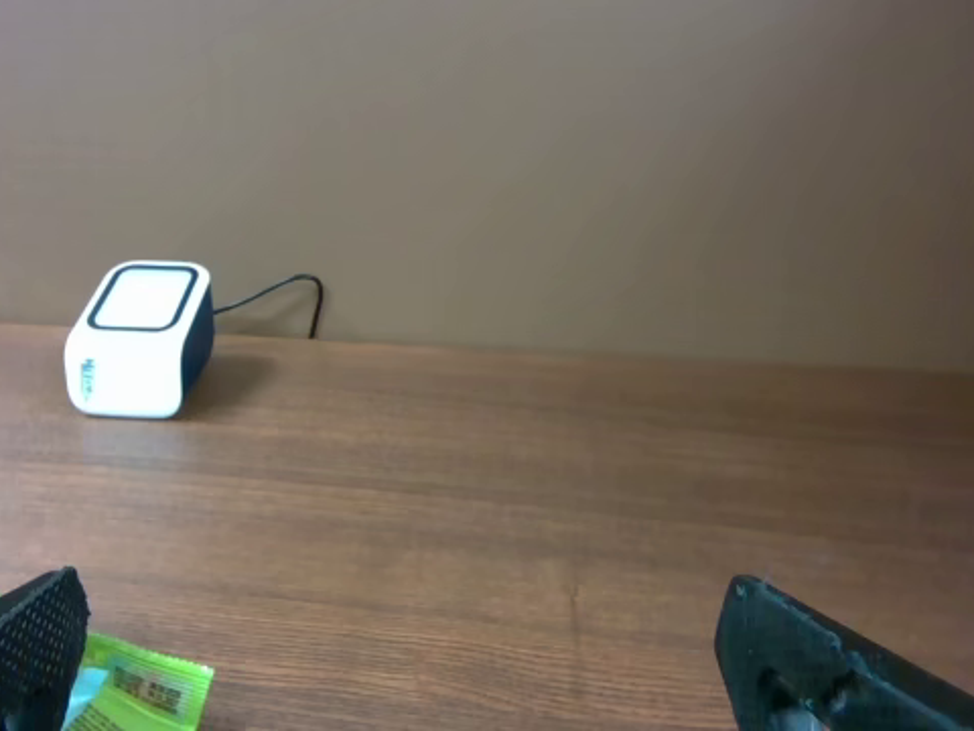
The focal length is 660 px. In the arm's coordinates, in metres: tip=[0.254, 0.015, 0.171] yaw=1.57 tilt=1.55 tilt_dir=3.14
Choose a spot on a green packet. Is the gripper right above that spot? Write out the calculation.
Green packet: at (153, 693)
Where the gripper would land: below the image
Error right in the image ≈ -0.100 m
Error up in the image ≈ 0.118 m
Image right, in the arm's axes = (cos(yaw), sin(yaw)) = (cos(1.57), sin(1.57)) = (0.001, 1.000)
Image up, in the arm's axes = (-sin(yaw), cos(yaw)) = (-1.000, 0.001)
Move = error right × image right + error up × image up = -0.100 × (0.001, 1.000) + 0.118 × (-1.000, 0.001) = (-0.118, -0.100) m
New position = tip + move = (0.254, 0.015) + (-0.118, -0.100) = (0.136, -0.085) m
Length of the move = √((-0.118)² + (-0.100)²) = 0.155 m
Lined up (within 0.02 m)? 0.155 ≥ 0.02, so no
